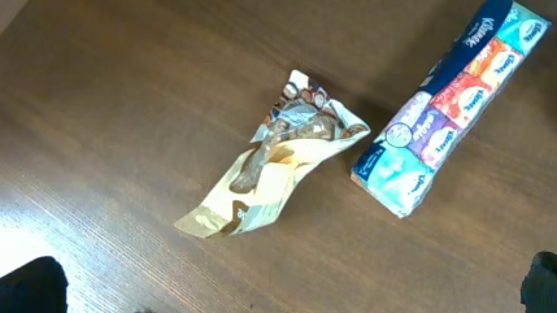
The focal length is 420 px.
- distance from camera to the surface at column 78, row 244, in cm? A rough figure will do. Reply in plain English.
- 50cm.
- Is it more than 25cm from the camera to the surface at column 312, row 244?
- yes
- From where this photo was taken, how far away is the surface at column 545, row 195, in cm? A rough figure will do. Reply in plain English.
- It's about 44cm away.
